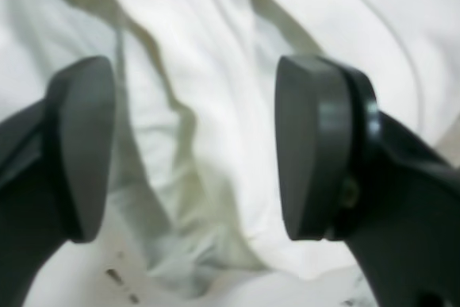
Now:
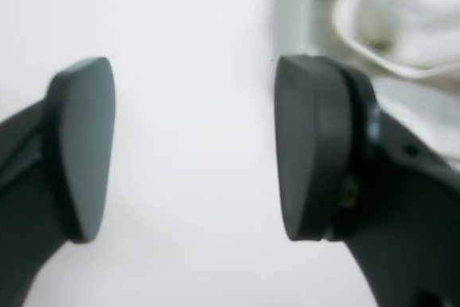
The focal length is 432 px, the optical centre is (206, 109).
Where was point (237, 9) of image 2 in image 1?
out of view
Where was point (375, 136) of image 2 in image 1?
on the gripper
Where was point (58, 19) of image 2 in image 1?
out of view
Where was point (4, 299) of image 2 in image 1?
on the gripper
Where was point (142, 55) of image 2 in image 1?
out of view
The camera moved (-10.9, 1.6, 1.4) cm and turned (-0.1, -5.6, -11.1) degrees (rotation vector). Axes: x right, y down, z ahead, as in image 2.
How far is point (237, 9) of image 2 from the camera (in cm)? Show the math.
Same point in image 1: out of view, so can't triangulate
Depth by eye ≈ 24.9 cm
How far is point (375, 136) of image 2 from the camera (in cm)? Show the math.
Same point in image 1: it moves with the camera, so can't triangulate
Depth by eye ≈ 8.2 cm
